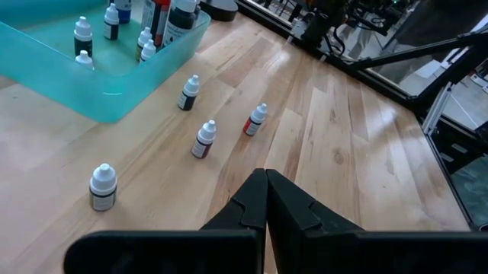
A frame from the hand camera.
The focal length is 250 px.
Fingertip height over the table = 13.5 cm.
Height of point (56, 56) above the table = 6.2 cm.
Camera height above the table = 21.3 cm.
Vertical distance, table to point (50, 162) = 0.0 cm.
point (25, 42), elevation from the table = 6.1 cm.
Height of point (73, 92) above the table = 2.8 cm.
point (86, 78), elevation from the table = 5.2 cm.
